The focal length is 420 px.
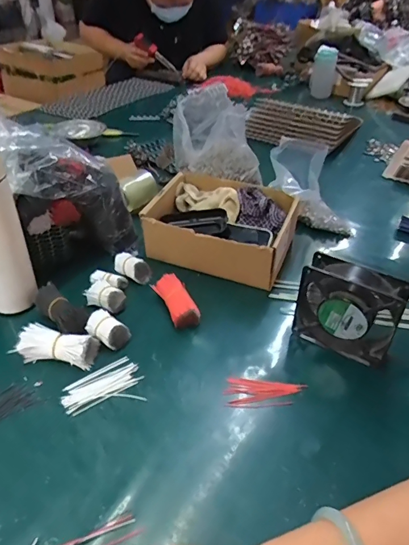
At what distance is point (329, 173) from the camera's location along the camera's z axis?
1.007m

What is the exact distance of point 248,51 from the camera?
184.2cm

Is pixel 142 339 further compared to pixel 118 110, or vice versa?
pixel 118 110

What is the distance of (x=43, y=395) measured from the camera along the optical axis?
0.493m

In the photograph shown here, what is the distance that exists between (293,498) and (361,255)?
46.1cm

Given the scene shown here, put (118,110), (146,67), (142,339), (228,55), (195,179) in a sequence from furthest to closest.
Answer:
(228,55) > (146,67) > (118,110) > (195,179) > (142,339)

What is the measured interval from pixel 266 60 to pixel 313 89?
0.396 m

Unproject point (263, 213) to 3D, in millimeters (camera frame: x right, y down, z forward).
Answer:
(97, -97, 690)

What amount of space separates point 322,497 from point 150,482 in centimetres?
16.9

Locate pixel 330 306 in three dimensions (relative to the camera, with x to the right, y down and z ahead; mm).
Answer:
(156, 42, 516)

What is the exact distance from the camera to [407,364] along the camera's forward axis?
0.537 m

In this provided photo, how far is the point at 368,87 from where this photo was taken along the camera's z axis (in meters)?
1.561

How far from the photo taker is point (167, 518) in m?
0.389

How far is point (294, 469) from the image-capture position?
427mm

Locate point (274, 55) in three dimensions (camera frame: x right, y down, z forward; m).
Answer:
(0.314, -0.971, 1.881)

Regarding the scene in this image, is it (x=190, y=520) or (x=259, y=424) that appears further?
(x=259, y=424)

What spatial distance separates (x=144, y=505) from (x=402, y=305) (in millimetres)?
336

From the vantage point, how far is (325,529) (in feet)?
1.094

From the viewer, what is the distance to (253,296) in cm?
64.7

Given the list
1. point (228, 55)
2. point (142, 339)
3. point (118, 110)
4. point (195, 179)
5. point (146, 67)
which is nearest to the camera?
point (142, 339)

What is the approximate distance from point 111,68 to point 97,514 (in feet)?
5.874

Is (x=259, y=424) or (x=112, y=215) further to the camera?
(x=112, y=215)

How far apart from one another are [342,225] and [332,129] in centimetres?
44.8
